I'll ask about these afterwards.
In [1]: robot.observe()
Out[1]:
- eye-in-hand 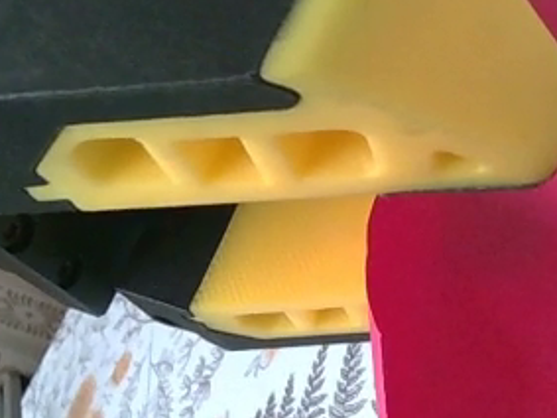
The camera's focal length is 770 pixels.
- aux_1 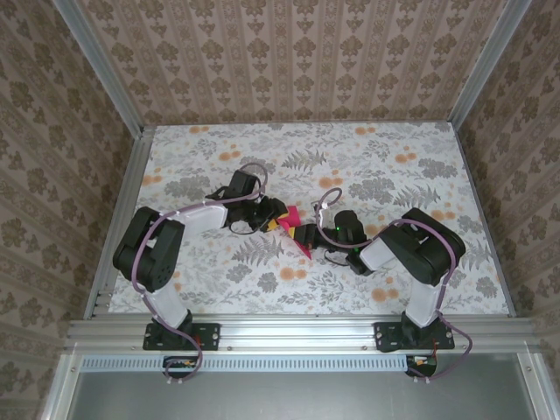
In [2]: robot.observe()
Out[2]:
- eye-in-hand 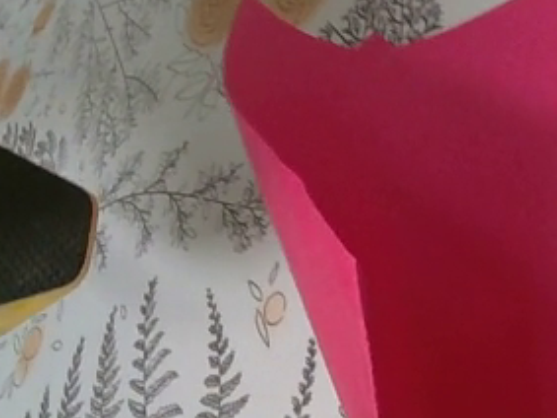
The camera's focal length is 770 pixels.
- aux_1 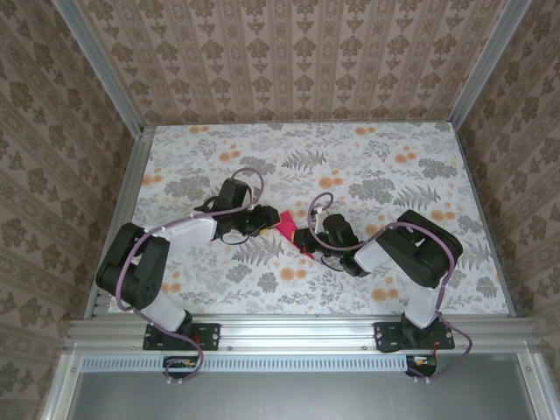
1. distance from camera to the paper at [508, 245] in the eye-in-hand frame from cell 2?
Roughly 11.7 cm.
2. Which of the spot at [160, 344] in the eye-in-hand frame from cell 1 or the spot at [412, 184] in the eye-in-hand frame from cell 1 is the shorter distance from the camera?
The spot at [412, 184] in the eye-in-hand frame from cell 1 sits closer.
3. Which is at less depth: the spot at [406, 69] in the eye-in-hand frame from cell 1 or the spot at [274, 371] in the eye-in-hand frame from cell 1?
It's the spot at [406, 69] in the eye-in-hand frame from cell 1.
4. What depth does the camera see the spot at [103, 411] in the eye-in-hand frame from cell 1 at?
The depth is 42.4 cm.
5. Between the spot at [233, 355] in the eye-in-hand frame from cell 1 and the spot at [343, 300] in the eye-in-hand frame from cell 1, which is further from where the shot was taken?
My answer is the spot at [233, 355] in the eye-in-hand frame from cell 1.
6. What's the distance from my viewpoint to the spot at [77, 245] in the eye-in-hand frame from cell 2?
Depth: 12.5 cm.
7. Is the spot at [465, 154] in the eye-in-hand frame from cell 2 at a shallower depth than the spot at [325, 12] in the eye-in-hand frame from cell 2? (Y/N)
Y
